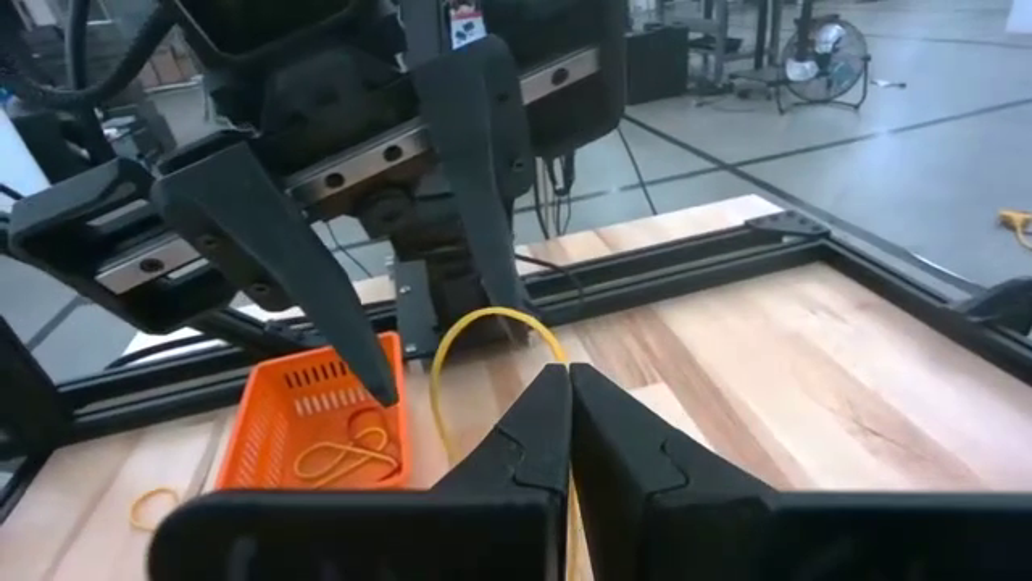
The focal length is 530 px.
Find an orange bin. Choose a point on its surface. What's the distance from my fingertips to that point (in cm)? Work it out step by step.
Where the fingertips would meet: at (570, 384), depth ≈ 10.9 cm
Orange bin: at (316, 441), depth ≈ 39.9 cm
Forward = object depth − fingertip depth = 39.9 − 10.9 = 29.0 cm
Right of the fingertips ≈ -16.5 cm
Down from the fingertips ≈ 9.4 cm
Distance = √(forward² + right² + down²) = √(29.0² + (-16.5)² + 9.4²) = 34.7 cm
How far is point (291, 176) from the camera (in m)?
0.161
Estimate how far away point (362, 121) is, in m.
0.160
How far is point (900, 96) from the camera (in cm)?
369.1
